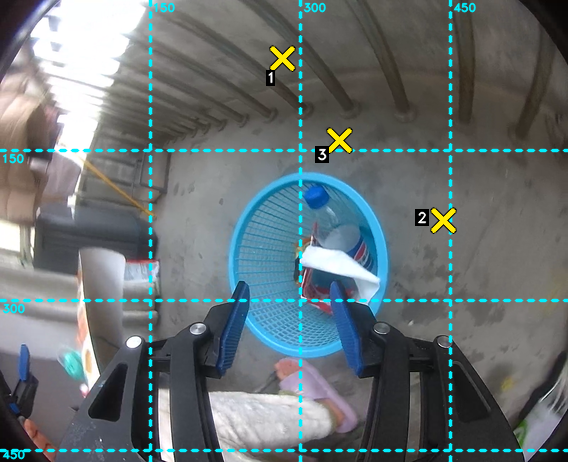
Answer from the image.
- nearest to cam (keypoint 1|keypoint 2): Keypoint 2
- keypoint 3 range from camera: 513 mm
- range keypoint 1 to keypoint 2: 599 mm
